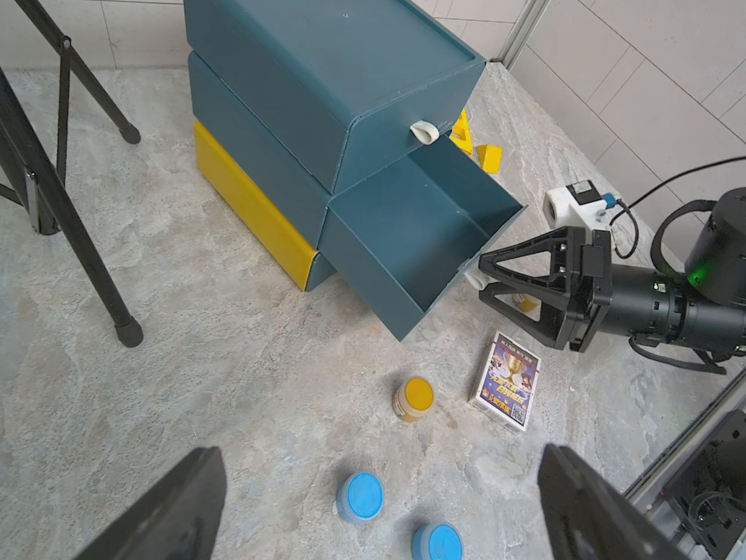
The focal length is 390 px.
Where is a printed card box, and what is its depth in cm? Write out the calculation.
Location: (503, 381)
Edge pixels: (498, 418), (519, 345)
Size in pixels = sqrt((519 - 498)^2 + (418 - 345)^2) = 76 px
True size: about 8.2 cm
Distance = focal length * true size / size in pixels = 390 * 8.2 / 76 = 42.1 cm
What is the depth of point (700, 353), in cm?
34.8
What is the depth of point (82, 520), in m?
0.275
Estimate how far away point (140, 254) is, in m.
0.390
